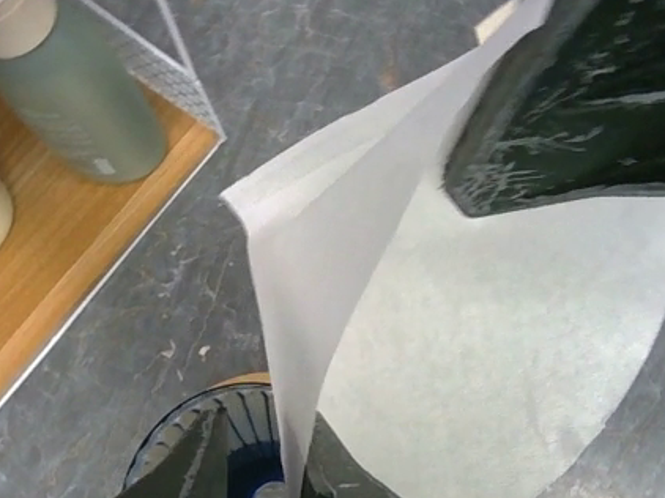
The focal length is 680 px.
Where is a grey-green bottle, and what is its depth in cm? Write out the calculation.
Pixel: (54, 71)
Edges: (11, 104), (96, 32)
Apparent size = sqrt((96 - 11)**2 + (104 - 32)**2) = 111 px
Real size ~ 6.4 cm
Depth = focal length * real size / apparent size = 680 * 6.4 / 111 = 39.2 cm
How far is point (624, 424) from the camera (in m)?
0.41
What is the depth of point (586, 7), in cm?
9.6
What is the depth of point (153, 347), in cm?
47.1
